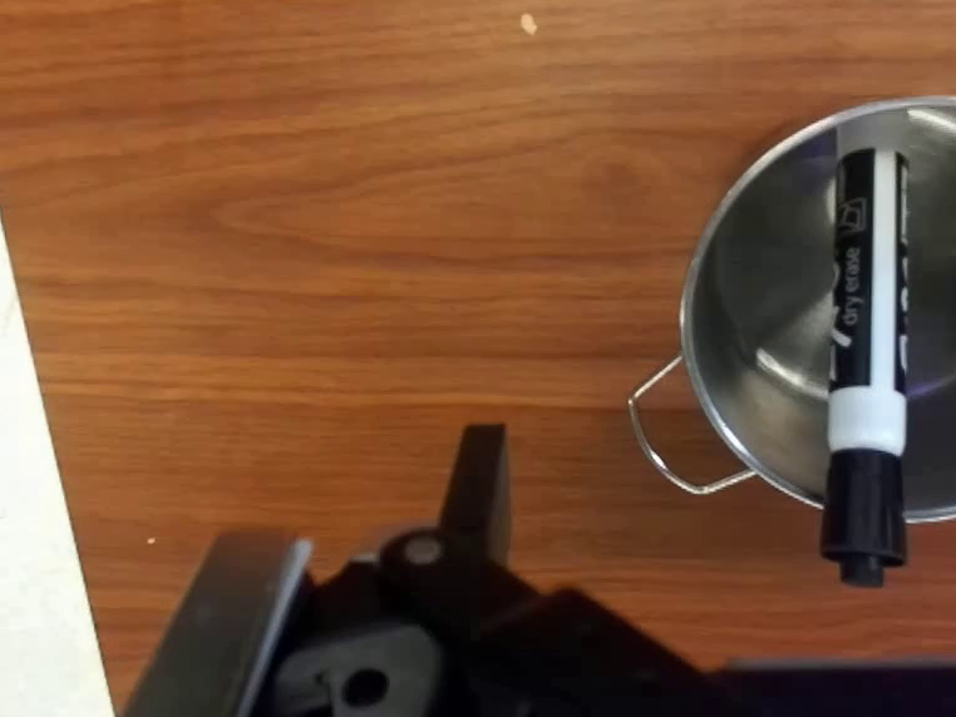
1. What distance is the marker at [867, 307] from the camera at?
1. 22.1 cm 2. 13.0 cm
1.
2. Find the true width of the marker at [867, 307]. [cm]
1.6 cm
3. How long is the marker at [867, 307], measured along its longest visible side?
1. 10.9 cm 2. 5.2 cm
1.
